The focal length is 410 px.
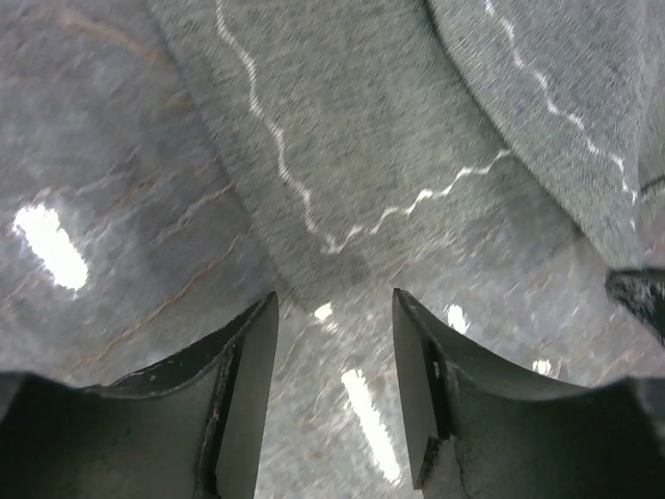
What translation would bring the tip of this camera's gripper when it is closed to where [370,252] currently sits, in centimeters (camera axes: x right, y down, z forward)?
(1.4, -1.8, 1.3)

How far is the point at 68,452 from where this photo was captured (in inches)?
1.58

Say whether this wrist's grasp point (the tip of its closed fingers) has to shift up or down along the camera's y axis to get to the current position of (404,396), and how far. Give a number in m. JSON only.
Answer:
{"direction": "down", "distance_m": 0.025}

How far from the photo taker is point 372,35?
0.14 meters

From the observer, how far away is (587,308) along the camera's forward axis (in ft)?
0.77

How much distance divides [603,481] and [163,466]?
5.6 centimetres

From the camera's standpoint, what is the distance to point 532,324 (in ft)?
0.71

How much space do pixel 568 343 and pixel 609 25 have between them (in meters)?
0.17

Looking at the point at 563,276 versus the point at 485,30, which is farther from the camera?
the point at 563,276

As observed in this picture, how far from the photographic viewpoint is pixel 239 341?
0.319ft

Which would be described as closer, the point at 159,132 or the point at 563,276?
the point at 159,132

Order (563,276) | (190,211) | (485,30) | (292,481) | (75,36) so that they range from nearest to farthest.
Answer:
(75,36) → (190,211) → (485,30) → (292,481) → (563,276)

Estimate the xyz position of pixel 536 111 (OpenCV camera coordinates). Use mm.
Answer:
(81, -57, 166)

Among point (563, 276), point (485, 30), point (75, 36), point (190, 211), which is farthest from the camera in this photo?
point (563, 276)

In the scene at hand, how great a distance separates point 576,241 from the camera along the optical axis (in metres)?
0.21

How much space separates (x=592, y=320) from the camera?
24.0cm

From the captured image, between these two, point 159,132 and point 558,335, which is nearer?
point 159,132

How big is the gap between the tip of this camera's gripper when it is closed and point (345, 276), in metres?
0.01

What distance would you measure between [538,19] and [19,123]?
0.595 ft

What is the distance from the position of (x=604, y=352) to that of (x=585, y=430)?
26.7cm

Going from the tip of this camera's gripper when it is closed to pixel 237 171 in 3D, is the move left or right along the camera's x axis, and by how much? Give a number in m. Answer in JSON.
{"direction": "left", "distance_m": 0.031}

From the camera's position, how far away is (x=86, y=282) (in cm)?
12.4

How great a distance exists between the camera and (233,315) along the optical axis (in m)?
0.15

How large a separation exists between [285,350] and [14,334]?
0.09 m

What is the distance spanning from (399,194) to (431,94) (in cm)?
3.9

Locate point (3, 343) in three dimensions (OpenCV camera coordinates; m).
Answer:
(-0.100, 0.028, 0.120)

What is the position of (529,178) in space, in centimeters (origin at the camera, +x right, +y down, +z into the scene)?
(8.8, -3.3, 18.6)
